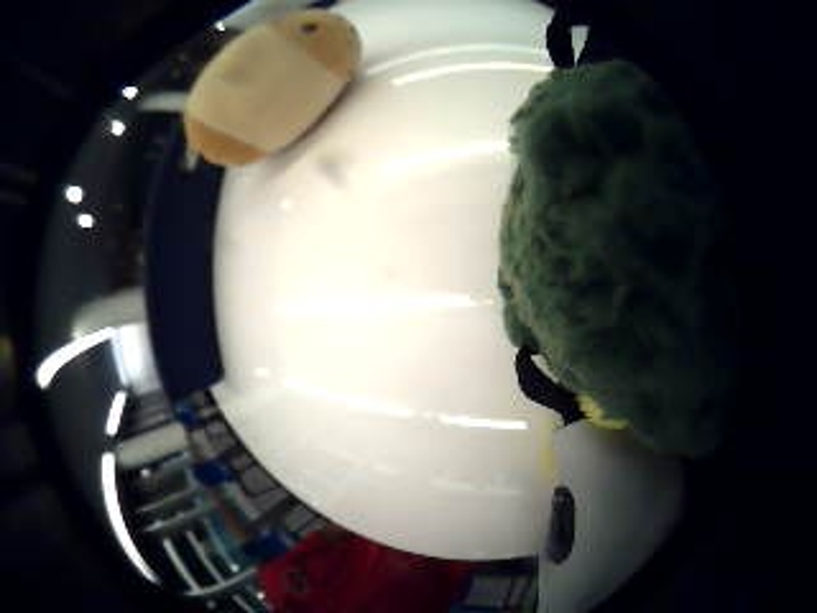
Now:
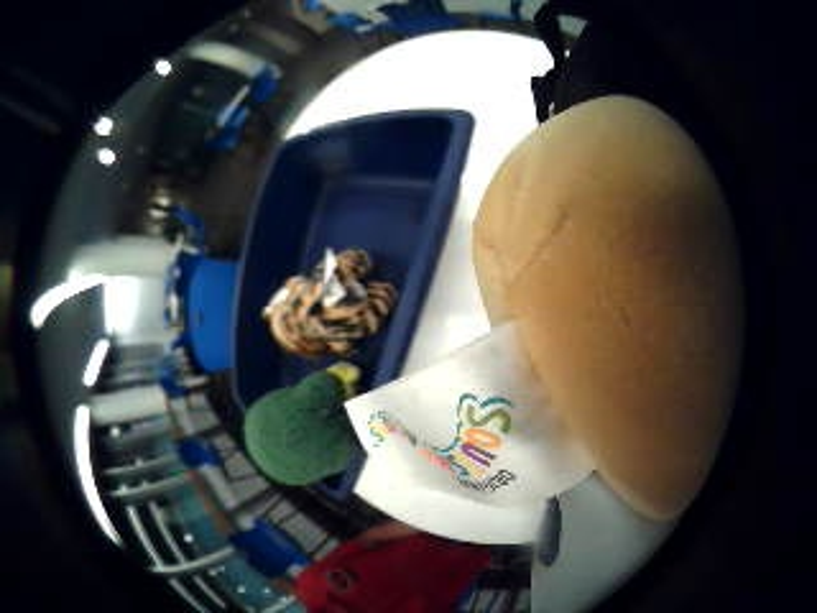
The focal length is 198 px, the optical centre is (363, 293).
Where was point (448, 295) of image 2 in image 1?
[223, 210]
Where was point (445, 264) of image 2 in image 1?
[223, 189]
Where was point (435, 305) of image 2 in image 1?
[219, 223]
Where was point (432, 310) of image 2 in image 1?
[219, 228]
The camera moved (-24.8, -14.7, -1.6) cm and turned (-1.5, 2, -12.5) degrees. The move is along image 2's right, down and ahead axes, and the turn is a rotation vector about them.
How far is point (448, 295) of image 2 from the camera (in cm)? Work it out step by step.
Match in image 1: (223, 210)
Lens distortion: too large to triangulate
Estimated depth ≈ 21.0 cm
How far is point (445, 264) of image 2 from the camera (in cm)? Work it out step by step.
Match in image 1: (223, 189)
Lens distortion: too large to triangulate
Estimated depth ≈ 21.1 cm
